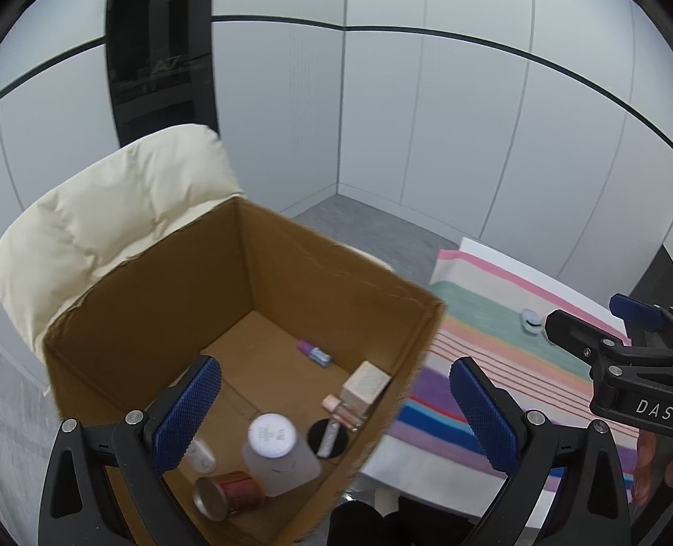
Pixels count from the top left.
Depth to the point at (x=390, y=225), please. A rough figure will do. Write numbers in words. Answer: One hundred forty-four centimetres.
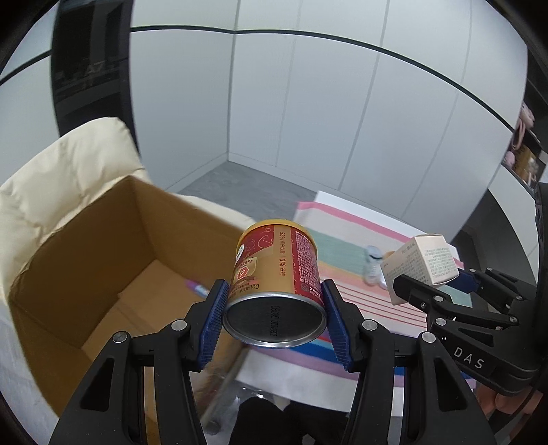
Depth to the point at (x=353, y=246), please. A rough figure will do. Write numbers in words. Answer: Forty-eight centimetres.
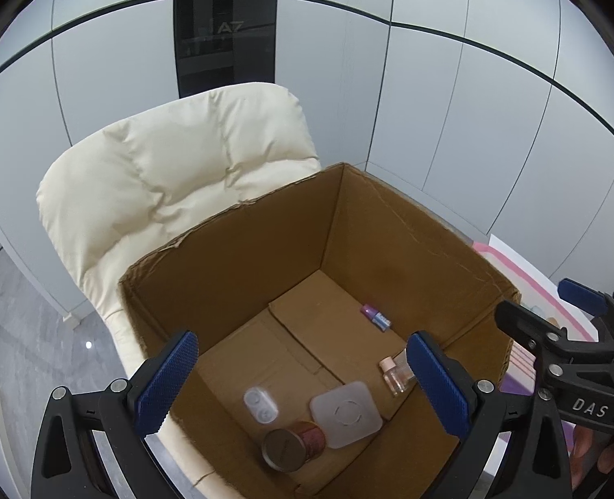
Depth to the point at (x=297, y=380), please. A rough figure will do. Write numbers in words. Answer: Thirty-two centimetres.
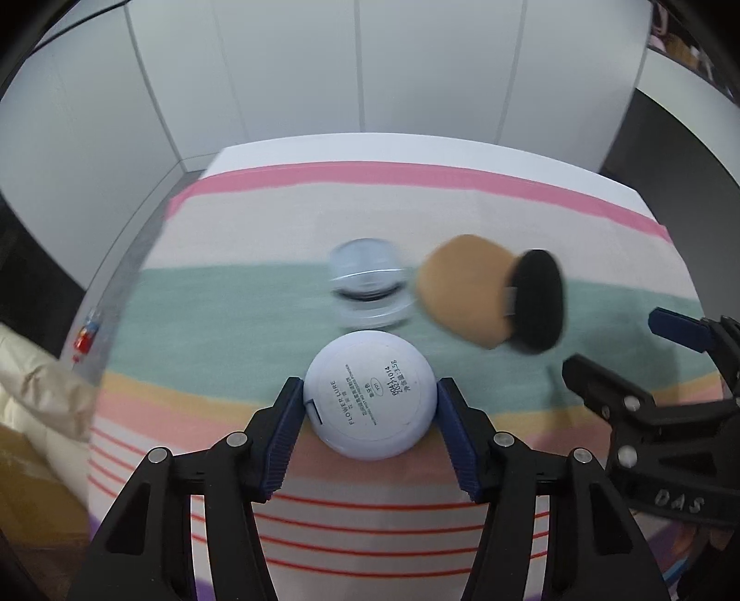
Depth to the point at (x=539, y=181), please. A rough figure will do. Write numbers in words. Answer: Twenty-one centimetres.
